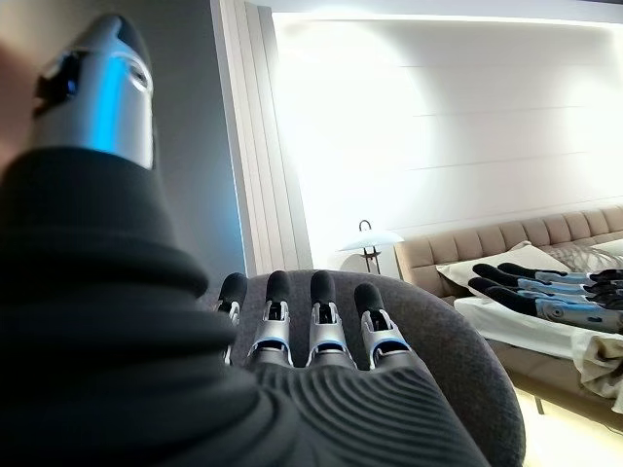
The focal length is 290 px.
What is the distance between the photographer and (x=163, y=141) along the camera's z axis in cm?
99.9

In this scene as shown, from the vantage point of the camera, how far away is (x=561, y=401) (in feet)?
3.366

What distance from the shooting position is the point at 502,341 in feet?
4.705
